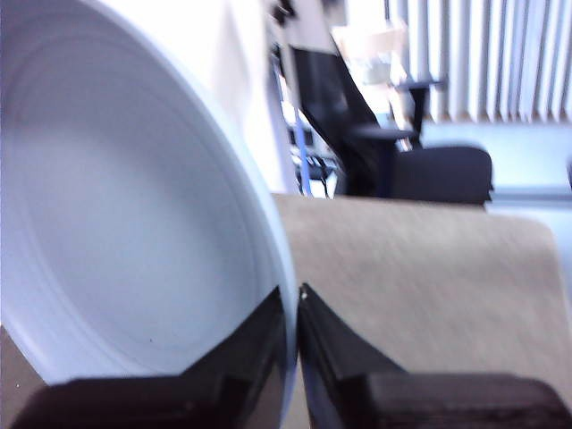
Could you estimate how far the black office chair at [420, 165] is from the camera?
About 158.2cm from the camera.
How far away from the viewer does the spot at [286, 144] sit?
Approximately 156.5cm.
Let me know the depth of the spot at [132, 66].
The camera is 12.7cm from the spot at [132, 66].
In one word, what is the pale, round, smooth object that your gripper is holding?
Plate
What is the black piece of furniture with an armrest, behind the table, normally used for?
Sitting on
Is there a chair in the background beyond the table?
Yes, there is.
